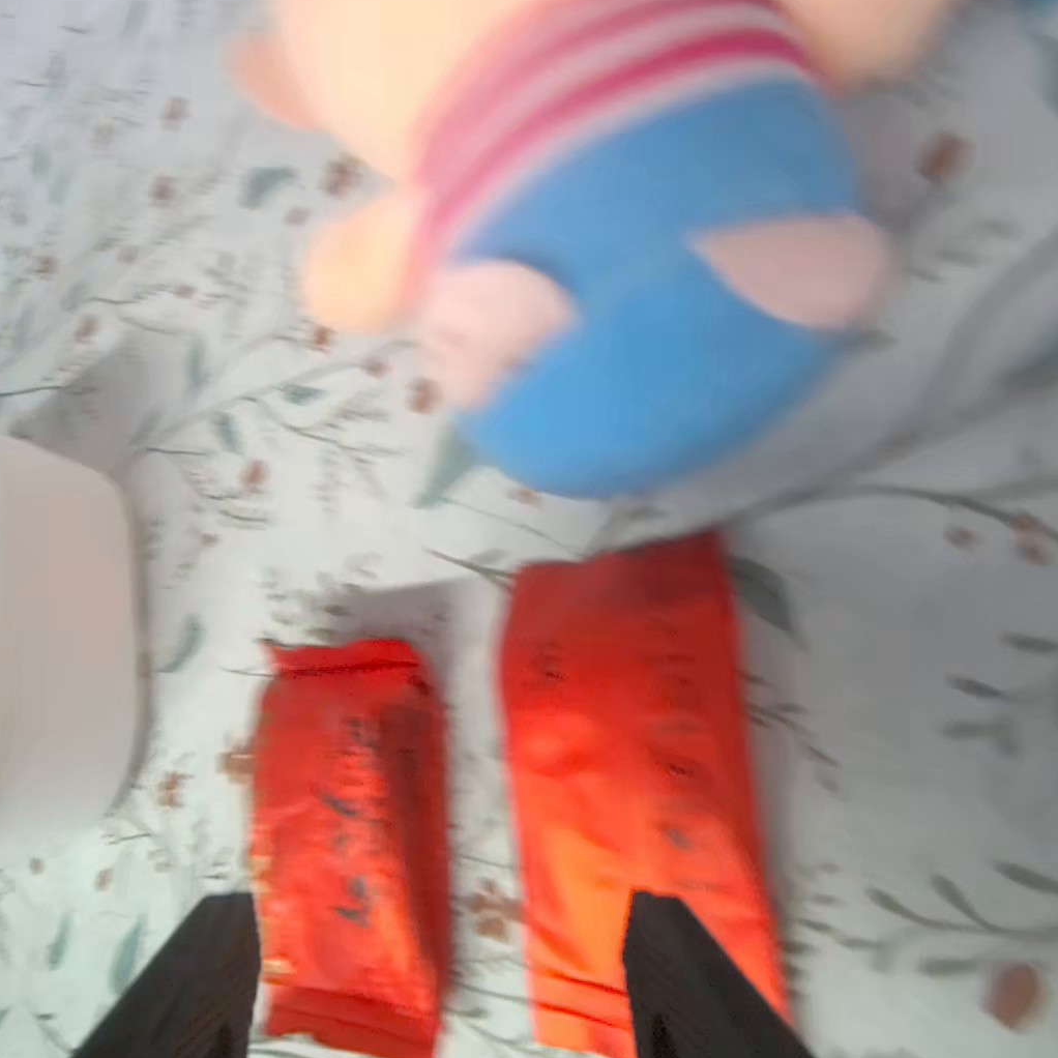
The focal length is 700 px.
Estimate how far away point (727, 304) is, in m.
0.11
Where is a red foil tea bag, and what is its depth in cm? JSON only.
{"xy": [622, 682], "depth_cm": 15.1}
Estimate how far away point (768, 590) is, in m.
0.15
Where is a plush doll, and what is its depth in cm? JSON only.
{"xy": [622, 247], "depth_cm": 11.3}
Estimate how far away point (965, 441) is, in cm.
13.7
